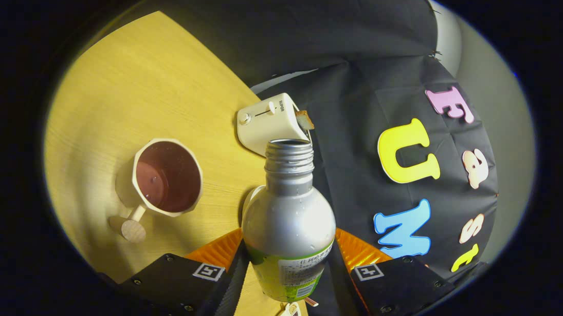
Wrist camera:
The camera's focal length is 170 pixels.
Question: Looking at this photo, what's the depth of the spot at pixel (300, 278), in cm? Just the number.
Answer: 9.2

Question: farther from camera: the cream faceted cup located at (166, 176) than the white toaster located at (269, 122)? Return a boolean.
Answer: false

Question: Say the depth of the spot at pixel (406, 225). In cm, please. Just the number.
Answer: 51.5

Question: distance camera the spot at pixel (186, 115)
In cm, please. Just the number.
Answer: 30.6

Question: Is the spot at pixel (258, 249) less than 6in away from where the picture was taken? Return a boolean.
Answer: true

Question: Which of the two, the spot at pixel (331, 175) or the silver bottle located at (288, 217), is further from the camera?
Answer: spot at pixel (331, 175)

